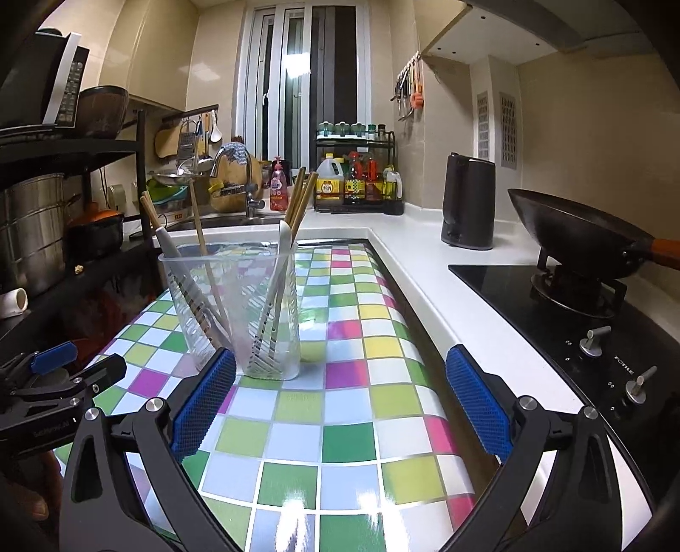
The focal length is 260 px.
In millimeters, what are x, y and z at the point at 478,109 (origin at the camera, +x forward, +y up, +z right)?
(754, 659, 541)

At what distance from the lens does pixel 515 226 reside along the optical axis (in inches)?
32.41

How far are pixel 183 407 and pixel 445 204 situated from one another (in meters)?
0.689

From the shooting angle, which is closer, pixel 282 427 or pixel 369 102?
pixel 282 427

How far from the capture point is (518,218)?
0.827 meters

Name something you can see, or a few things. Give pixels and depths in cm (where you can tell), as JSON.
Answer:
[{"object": "hob", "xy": [552, 306], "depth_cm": 31.5}, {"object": "black kettle", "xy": [467, 199], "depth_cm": 58.8}, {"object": "wok", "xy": [578, 229]}, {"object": "white counter", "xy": [425, 271], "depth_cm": 46.6}]

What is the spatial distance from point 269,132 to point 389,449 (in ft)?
5.144

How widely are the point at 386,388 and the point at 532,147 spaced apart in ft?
3.155

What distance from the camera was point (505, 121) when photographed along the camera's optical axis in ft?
2.229

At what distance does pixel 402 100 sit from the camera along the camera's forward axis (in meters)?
0.977

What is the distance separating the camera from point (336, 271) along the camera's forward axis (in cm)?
60.0

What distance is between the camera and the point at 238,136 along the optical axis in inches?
49.22

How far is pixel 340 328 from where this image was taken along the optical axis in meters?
0.388

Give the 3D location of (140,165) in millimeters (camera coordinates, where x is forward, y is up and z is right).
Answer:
(662, 402, -712)

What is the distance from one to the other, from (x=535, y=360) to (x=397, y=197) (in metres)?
0.983

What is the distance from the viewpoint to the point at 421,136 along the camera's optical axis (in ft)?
2.824

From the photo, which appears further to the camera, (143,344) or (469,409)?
(143,344)

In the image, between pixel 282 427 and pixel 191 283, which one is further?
pixel 191 283
